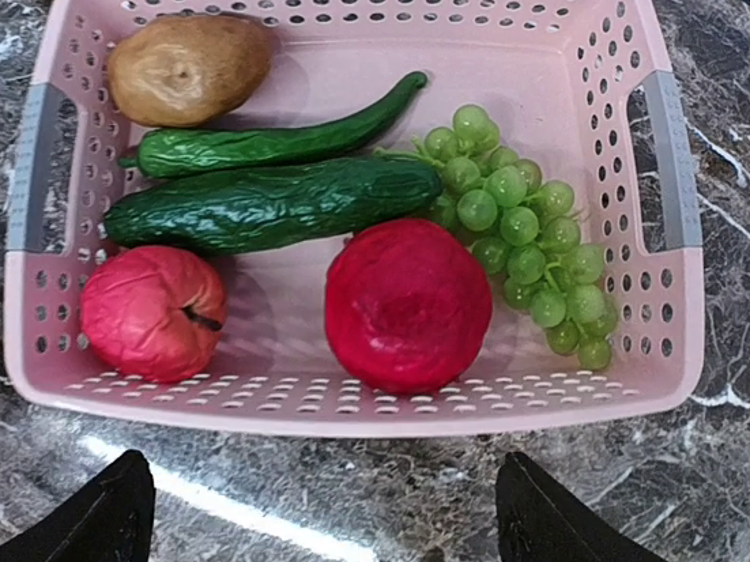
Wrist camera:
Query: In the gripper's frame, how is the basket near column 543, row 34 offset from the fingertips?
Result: The TCP reaches the basket near column 543, row 34 after a tool-frame translation of 128 mm right, 98 mm up and 203 mm forward.
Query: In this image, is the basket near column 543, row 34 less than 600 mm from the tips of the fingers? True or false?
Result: True.
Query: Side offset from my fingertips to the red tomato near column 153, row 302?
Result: 70 mm left to line up with the red tomato near column 153, row 302.
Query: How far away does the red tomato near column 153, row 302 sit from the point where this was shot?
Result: It's about 180 mm away.
